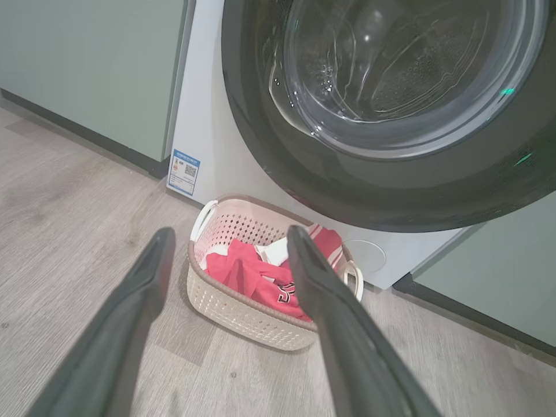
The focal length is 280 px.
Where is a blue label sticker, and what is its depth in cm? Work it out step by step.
Position in the image: (184, 164)
Edge pixels: (170, 169), (197, 175)
Size in pixels = sqrt((197 - 170)^2 + (175 - 169)^2) = 28 px
True size: about 7.2 cm
Distance from the camera = focal length * true size / size in pixels = 280 * 7.2 / 28 = 72.0 cm
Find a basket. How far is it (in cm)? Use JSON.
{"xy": [238, 218], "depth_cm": 64.0}
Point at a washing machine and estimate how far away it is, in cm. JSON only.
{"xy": [395, 114], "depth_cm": 48.9}
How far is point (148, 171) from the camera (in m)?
0.81
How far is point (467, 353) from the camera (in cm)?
69.7
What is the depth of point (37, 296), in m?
0.50
